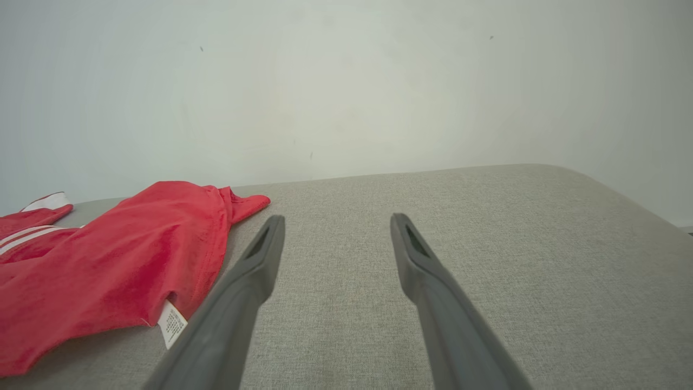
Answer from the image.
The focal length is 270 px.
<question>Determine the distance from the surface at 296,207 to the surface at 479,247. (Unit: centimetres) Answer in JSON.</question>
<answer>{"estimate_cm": 23.9}</answer>
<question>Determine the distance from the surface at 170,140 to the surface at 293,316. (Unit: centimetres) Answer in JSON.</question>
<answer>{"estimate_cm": 63.1}</answer>
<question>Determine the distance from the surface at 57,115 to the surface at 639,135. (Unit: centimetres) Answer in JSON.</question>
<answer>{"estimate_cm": 138.5}</answer>
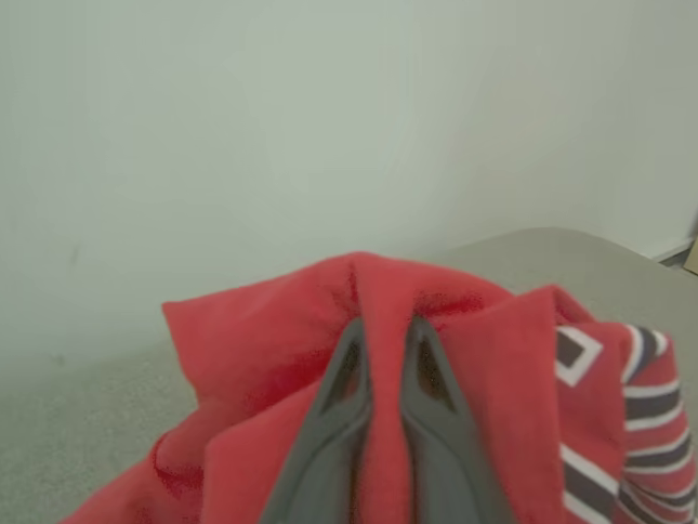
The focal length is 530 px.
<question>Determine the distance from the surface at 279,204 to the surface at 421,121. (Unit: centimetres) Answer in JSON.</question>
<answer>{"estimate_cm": 19.2}</answer>
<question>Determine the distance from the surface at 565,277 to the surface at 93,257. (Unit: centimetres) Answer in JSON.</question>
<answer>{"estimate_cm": 38.2}</answer>
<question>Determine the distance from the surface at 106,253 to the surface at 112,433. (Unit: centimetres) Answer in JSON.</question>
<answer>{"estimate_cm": 26.1}</answer>
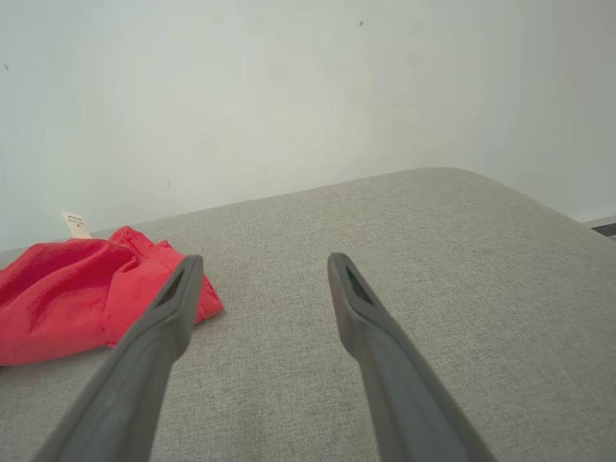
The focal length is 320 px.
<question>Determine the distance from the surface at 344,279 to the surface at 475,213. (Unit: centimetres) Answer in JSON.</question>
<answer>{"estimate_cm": 30.4}</answer>
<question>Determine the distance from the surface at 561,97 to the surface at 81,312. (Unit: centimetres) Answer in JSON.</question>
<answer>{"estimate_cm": 83.7}</answer>
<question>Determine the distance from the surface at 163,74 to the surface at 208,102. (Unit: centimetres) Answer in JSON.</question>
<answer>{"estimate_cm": 8.4}</answer>
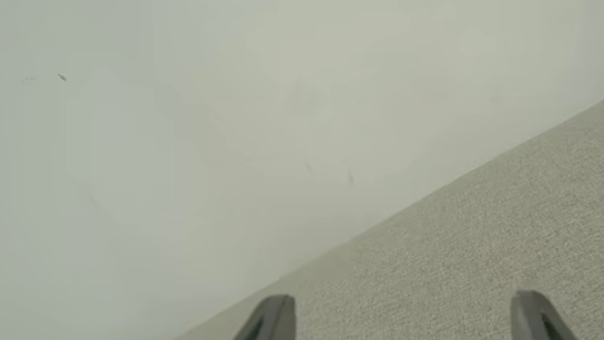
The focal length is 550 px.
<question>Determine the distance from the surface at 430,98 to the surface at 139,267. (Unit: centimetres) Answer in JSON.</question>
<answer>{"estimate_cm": 41.7}</answer>
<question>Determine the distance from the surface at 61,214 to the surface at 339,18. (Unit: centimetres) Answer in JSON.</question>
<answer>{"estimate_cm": 40.5}</answer>
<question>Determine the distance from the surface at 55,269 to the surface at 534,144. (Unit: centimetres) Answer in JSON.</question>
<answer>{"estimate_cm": 61.3}</answer>
